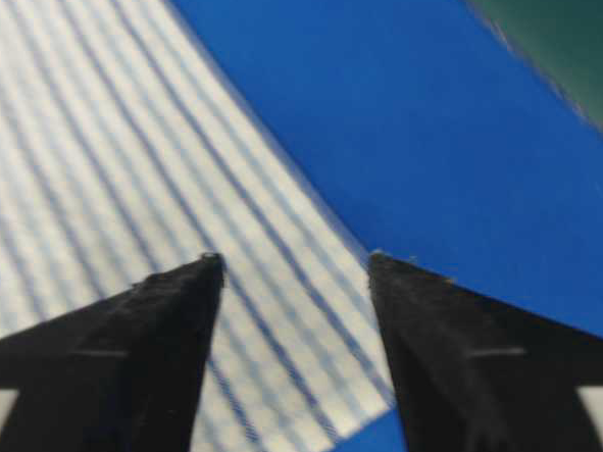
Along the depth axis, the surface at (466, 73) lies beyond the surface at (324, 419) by 8.2 centimetres.
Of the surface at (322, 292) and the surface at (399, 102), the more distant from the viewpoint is the surface at (399, 102).
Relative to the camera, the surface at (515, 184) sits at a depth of 32.8 centimetres.
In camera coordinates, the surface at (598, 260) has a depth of 30.8 centimetres.
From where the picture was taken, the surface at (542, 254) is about 31.0 centimetres away.
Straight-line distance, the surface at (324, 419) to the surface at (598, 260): 14.6 centimetres.
